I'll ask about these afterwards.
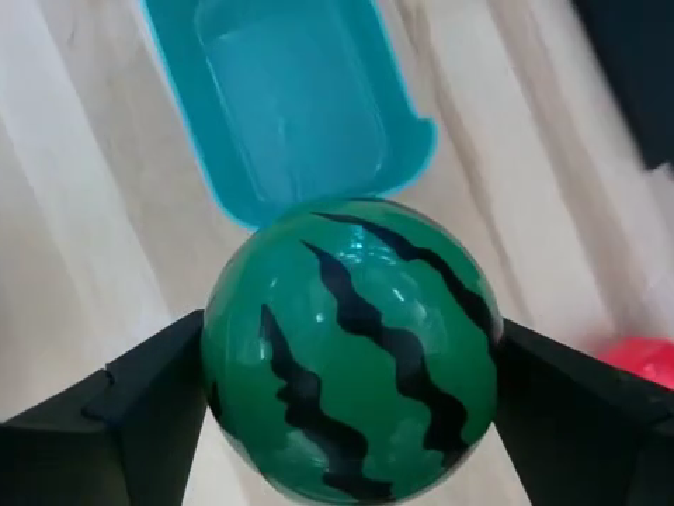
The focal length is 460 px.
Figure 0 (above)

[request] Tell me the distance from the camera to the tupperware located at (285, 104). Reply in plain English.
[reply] It's 248 mm away.
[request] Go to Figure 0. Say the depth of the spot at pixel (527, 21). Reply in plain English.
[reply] Around 256 mm.
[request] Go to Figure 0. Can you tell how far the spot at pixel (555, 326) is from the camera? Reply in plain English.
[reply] Roughly 260 mm.
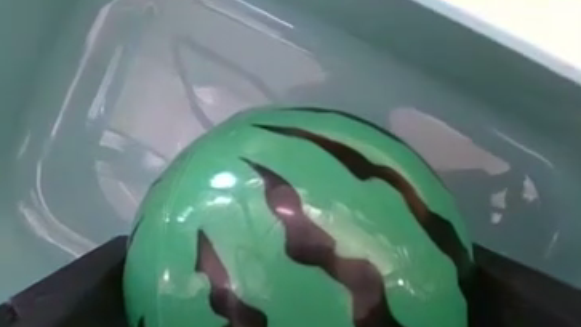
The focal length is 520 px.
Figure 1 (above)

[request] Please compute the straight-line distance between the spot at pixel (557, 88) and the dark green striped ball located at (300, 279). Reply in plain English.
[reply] Straight line: 85 mm.
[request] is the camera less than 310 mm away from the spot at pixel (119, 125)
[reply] yep
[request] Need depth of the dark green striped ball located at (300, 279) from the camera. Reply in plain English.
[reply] 75 mm from the camera.
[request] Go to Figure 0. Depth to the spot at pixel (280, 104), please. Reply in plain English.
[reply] Roughly 248 mm from the viewpoint.
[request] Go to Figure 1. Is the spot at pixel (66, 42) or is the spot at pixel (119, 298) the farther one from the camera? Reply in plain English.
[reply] the spot at pixel (66, 42)
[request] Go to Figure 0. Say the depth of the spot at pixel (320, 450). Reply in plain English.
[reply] The spot at pixel (320, 450) sits about 77 mm away.
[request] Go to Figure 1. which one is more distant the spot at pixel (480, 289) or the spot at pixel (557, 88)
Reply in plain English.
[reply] The spot at pixel (557, 88) is the farther one.
